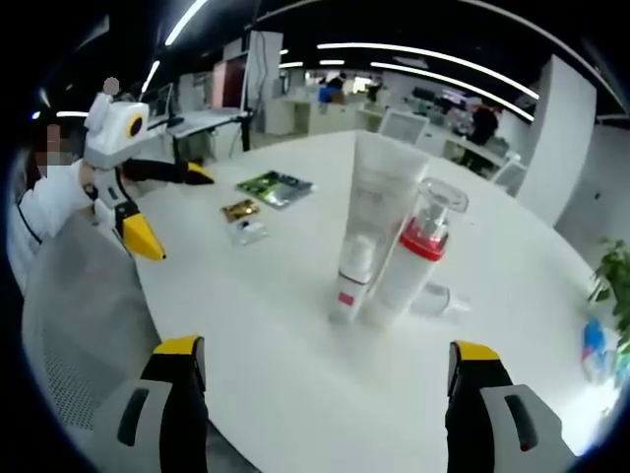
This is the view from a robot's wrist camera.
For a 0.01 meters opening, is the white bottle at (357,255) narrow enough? no
